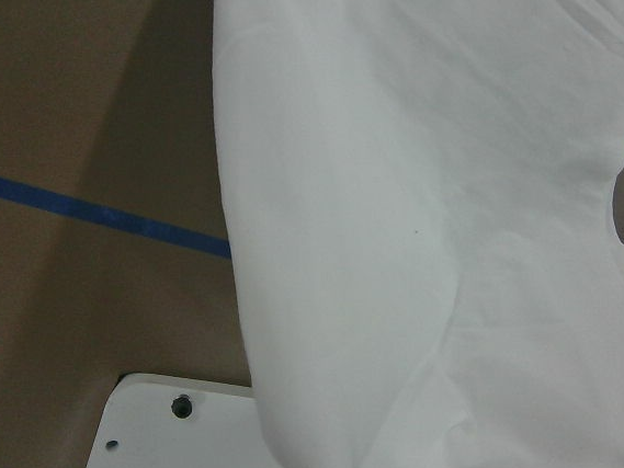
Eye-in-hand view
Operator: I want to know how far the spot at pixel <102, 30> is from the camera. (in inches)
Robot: 9.5 inches
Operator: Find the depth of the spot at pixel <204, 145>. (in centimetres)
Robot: 26.7 centimetres
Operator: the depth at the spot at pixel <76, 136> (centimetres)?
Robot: 24.6 centimetres
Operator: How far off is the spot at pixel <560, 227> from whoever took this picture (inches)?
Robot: 15.1 inches
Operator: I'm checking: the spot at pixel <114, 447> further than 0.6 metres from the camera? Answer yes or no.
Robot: no
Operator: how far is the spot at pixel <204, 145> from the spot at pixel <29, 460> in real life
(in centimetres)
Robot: 18.9 centimetres
